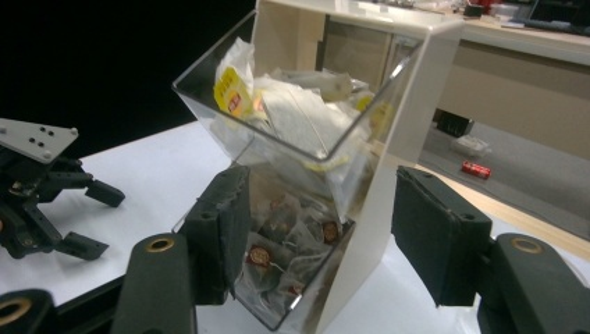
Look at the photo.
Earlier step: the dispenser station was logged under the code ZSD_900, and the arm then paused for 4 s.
which is nearer, the spot at pixel (343, 183) or the spot at pixel (199, 63) spot at pixel (343, 183)
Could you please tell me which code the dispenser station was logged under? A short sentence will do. The dispenser station was logged under the code ZSD_900.
Could you estimate how far the spot at pixel (216, 66) is from the camera? Measure in inches. 8.6
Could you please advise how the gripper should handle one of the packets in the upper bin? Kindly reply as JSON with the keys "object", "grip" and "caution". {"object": "packet in the upper bin", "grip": "pinch one packet gently by an exposed edge and lift it slowly", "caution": "avoid tearing the thin wrapping or knocking the bin's clear walls"}
Does the yellow tea-bag tag at (233, 93) lie beyond 10 inches of the camera? No.
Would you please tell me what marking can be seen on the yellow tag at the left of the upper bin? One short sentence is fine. The yellow tag has a red marking on it.
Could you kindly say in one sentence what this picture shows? Black gripper fingers are in front of a white dispenser with two clear bins of small packets, standing on a white surface with another gripper to the left.
